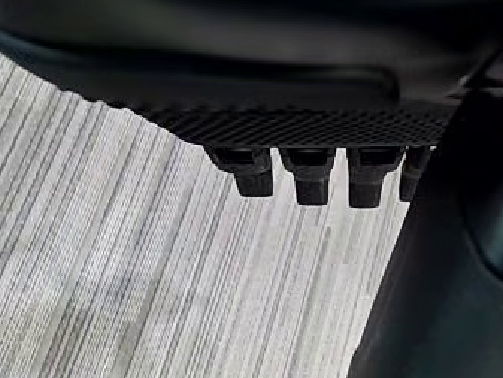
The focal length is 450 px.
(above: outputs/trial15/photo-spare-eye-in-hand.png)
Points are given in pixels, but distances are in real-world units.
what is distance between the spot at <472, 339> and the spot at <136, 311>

633 mm

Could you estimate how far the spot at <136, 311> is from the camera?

641 mm

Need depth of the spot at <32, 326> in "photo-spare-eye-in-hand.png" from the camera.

601 mm

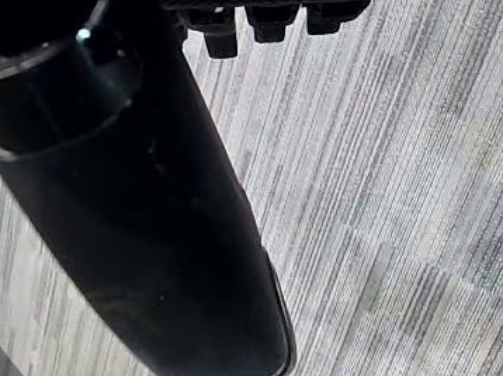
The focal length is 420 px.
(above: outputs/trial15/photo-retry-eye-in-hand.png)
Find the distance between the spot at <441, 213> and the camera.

613 mm

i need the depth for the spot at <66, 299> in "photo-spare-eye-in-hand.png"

619 mm

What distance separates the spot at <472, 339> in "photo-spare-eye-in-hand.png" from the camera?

52 mm

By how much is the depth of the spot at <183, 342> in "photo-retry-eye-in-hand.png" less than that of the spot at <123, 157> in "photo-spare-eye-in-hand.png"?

584 mm

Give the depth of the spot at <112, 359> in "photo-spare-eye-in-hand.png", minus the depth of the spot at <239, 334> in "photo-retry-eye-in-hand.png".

528 mm

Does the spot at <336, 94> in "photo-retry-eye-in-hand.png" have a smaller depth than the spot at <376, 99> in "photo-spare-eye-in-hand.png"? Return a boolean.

false

